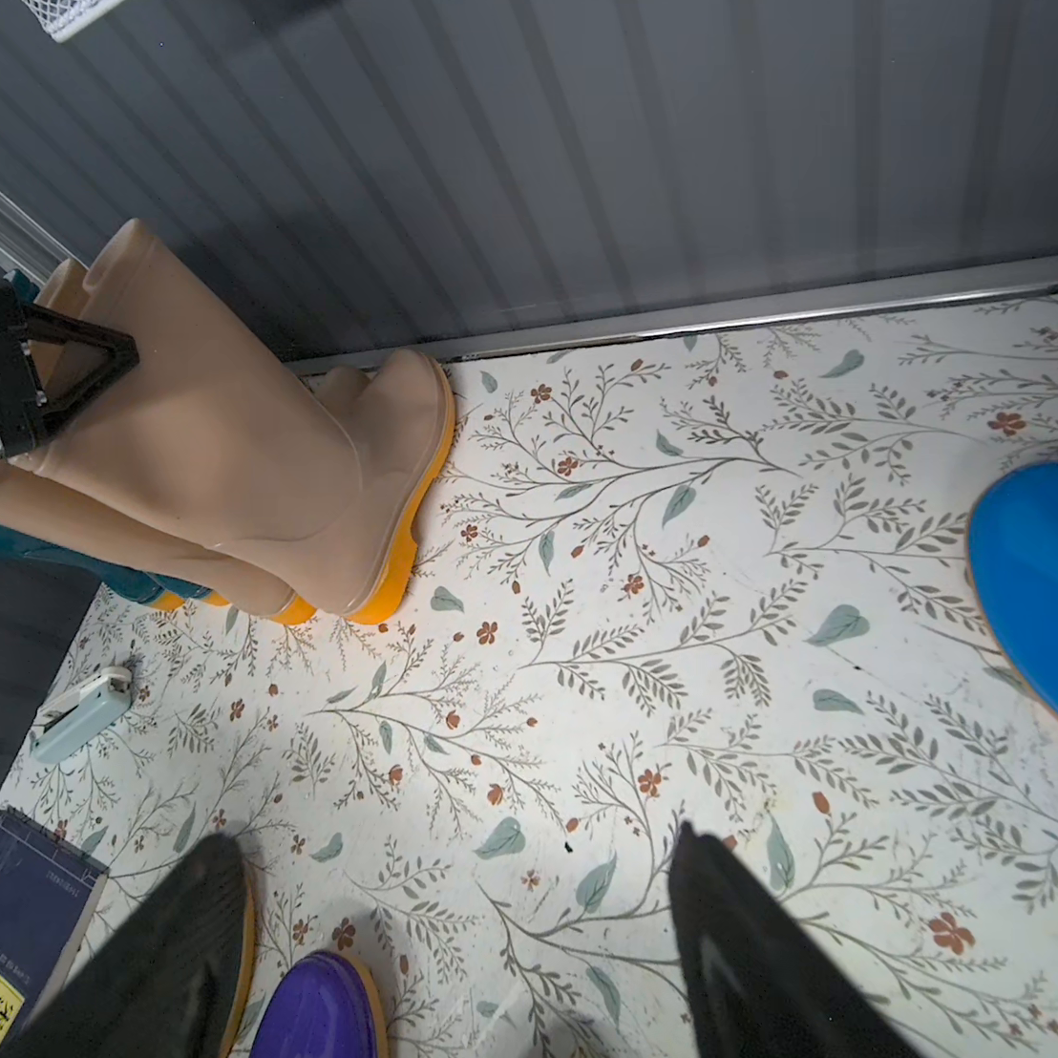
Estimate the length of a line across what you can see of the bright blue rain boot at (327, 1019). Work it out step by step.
Real span ≈ 7.2 cm
Opposite edges: (260, 1019), (384, 1019)
Span in the image = 384 - 260 = 124 px
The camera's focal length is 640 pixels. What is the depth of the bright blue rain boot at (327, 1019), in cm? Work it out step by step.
Depth = focal length · real span / span in the image = 640 · 7.2 / 124 = 37.2 cm
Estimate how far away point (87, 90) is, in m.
0.511
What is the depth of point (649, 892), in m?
0.342
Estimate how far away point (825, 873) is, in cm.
31.1
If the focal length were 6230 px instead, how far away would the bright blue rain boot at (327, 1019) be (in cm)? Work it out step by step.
Depth = focal length · real span / span in the image = 6230 · 7.2 / 124 = 361.7 cm
